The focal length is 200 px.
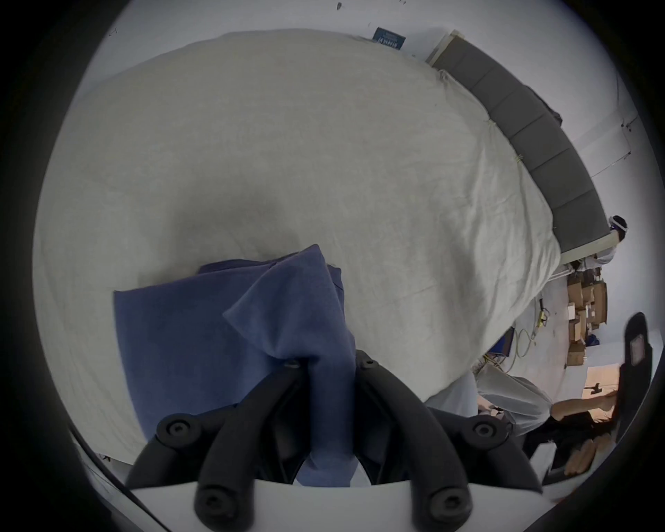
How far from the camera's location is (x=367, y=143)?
0.241 metres

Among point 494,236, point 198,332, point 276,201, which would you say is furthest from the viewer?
point 494,236

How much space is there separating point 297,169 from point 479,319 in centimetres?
31.6

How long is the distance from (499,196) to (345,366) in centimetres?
52.0

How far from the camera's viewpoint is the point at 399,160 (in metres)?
0.252

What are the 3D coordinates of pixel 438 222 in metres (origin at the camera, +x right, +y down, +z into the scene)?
(0.147, -0.062, 0.246)

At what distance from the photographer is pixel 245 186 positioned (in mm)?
176

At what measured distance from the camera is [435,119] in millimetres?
335

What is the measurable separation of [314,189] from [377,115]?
0.216 meters

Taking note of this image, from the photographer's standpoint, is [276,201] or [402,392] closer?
[402,392]

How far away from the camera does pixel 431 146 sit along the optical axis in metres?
0.292

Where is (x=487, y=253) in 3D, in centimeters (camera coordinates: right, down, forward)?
(26.6, -2.3, 27.0)

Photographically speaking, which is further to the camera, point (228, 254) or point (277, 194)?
point (277, 194)

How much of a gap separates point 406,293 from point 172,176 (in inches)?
11.48

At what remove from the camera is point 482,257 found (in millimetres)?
260

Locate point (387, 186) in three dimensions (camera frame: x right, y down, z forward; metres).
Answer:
(0.070, -0.102, 0.231)

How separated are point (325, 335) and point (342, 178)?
18.1 centimetres

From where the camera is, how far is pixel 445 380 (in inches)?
7.96

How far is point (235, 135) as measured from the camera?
0.185m

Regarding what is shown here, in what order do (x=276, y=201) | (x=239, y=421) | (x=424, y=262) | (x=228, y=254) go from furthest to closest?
(x=424, y=262), (x=276, y=201), (x=228, y=254), (x=239, y=421)

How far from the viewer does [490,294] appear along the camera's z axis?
9.76 inches

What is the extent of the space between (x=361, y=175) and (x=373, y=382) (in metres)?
0.221
